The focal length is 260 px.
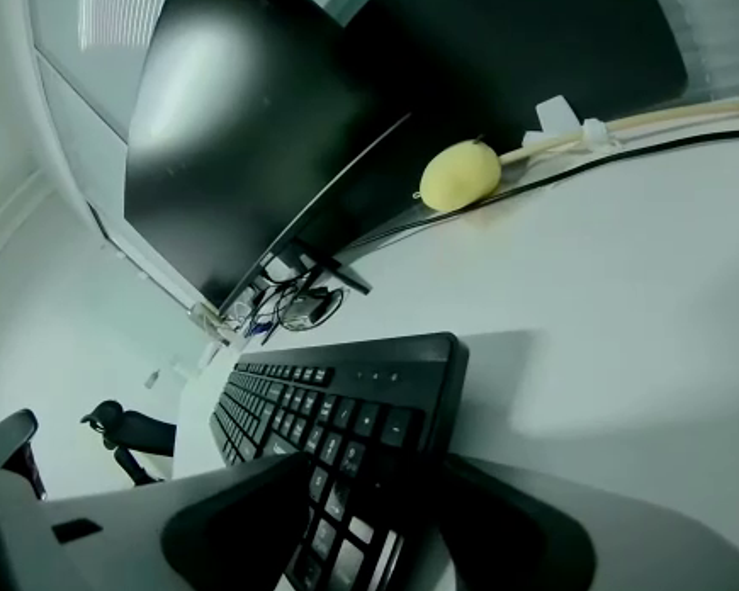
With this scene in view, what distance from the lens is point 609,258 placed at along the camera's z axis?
113mm

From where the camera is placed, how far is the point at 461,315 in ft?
0.549

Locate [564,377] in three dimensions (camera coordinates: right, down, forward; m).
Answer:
(0.087, 0.034, 0.093)

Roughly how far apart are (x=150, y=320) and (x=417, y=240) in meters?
2.919

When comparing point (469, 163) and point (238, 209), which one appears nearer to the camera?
point (469, 163)

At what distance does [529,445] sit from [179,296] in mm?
2826

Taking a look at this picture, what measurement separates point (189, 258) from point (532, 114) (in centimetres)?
63.2

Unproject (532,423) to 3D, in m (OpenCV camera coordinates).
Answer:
(0.071, 0.053, 0.089)

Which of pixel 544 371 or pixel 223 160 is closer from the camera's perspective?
pixel 544 371

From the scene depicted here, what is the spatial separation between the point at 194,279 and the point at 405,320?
567 mm

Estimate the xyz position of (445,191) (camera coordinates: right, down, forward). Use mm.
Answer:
(69, -97, 225)

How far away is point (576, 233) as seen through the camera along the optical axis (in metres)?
0.141

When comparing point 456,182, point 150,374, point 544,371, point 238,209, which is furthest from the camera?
point 150,374

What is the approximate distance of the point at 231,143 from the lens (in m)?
0.295

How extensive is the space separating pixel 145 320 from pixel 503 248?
9.966ft

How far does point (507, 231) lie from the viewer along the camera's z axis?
191 mm

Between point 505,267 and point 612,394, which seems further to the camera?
point 505,267

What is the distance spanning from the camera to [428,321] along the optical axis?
0.186 meters

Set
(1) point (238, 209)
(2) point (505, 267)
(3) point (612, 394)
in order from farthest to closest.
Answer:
(1) point (238, 209), (2) point (505, 267), (3) point (612, 394)

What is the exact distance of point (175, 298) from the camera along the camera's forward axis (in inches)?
86.89

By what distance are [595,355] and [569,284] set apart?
4.8 centimetres

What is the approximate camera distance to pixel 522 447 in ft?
0.279

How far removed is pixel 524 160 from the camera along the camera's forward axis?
23.5cm
